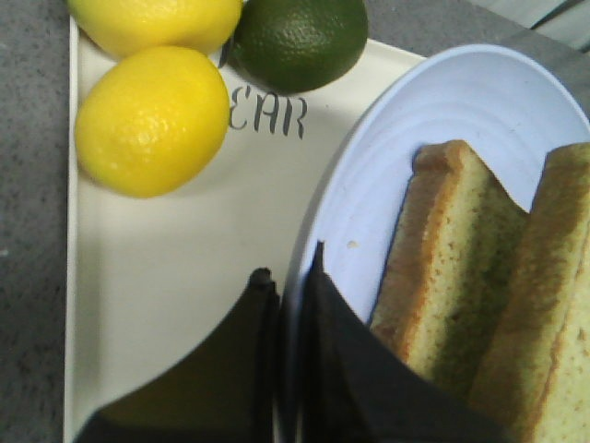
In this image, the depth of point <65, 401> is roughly 17.7 cm.
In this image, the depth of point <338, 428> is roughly 6.2 cm.
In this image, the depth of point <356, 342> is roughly 8.4 cm.
